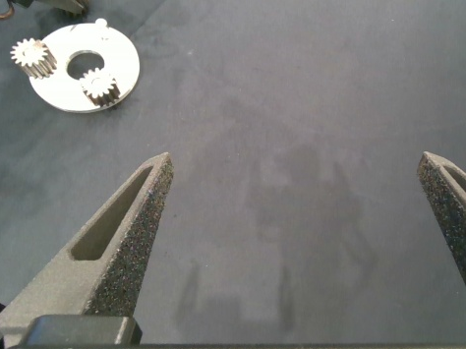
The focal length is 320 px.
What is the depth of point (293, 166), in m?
0.433
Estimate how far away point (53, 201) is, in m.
0.378
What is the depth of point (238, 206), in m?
0.406
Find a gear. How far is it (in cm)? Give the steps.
Location: (32, 57)
Endpoints: (22, 70), (47, 45)
Span in pixels = sqrt((47 - 22)^2 + (70 - 45)^2) = 35 px
Real span ≈ 4.3 cm
Depth = focal length * real span / span in pixels = 320 * 4.3 / 35 = 39.3 cm
